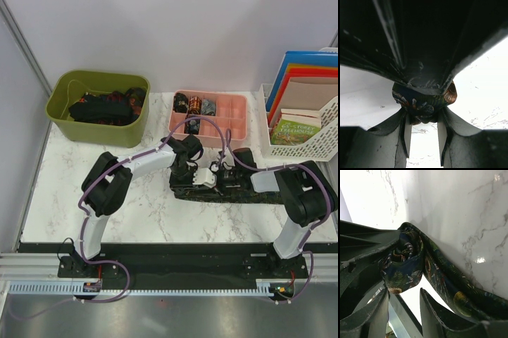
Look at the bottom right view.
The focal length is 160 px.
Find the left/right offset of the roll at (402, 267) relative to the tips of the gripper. 0.001 meters left
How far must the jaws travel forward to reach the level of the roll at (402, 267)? ~0.016 meters
